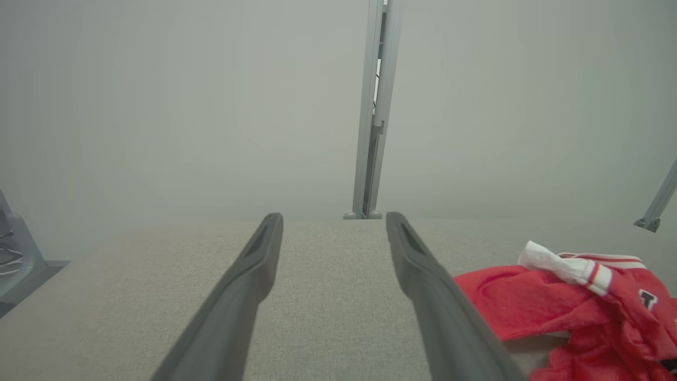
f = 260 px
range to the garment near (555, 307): 21 centimeters.
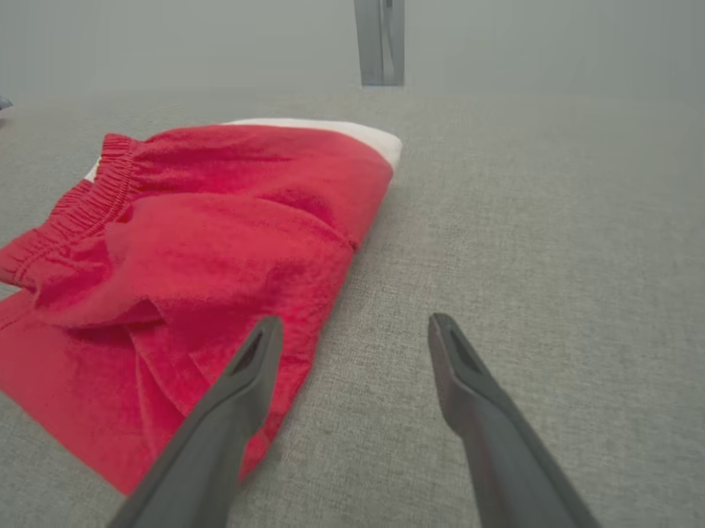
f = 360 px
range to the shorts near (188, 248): 13 centimeters.
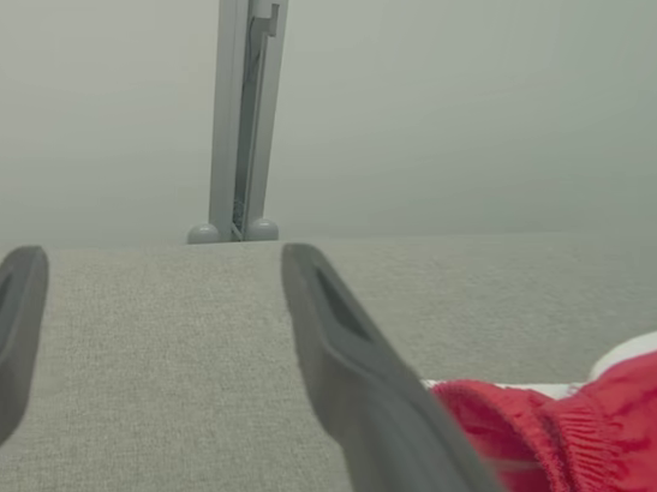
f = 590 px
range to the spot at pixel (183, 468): 24 centimeters.
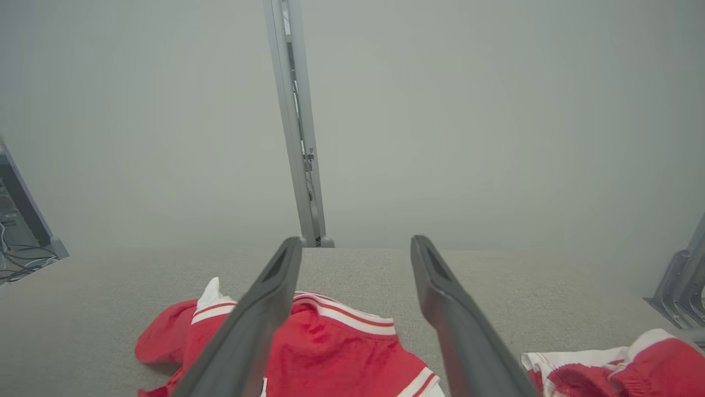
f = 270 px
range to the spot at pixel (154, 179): 79 centimeters.
